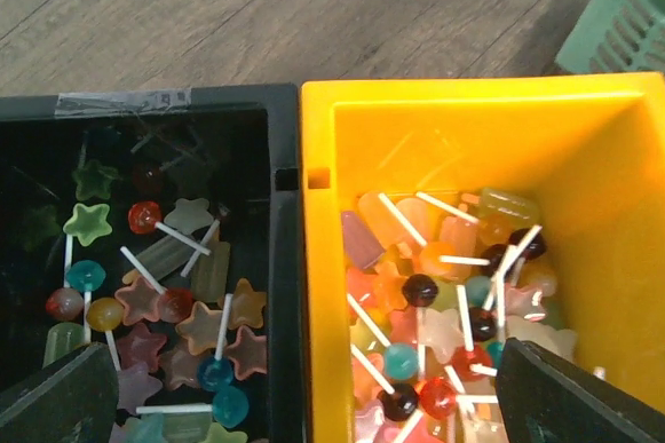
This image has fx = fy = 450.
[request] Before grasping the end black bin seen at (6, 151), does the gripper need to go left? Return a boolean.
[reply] True
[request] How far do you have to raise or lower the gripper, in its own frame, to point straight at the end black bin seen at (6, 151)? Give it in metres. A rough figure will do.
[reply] 0.02 metres up.
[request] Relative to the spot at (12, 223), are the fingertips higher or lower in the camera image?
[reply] Lower.
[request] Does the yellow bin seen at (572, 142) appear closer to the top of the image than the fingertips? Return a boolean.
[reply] True.
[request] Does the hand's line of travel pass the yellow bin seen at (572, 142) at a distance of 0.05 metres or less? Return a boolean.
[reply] False
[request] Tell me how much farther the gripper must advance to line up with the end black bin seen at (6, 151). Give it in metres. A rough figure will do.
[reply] Approximately 0.08 metres.
